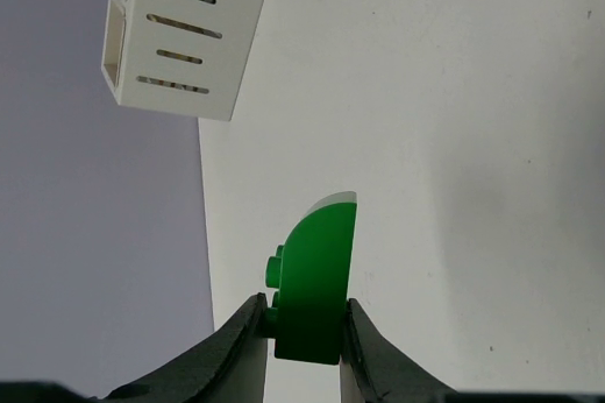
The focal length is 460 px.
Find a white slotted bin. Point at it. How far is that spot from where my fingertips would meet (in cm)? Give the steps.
Where the fingertips would meet: pixel (304, 307), depth ~ 14.9 cm
White slotted bin: pixel (180, 26), depth ~ 45.8 cm
Forward = object depth - fingertip depth = 45.8 - 14.9 = 30.9 cm
Right of the fingertips ~ -13.8 cm
Down from the fingertips ~ -24.8 cm
Distance = sqrt(forward**2 + right**2 + down**2) = sqrt(30.9**2 + (-13.8)**2 + (-24.8)**2) = 42.0 cm
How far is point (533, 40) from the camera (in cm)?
24.6
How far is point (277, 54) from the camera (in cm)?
46.1
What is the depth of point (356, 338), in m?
0.11
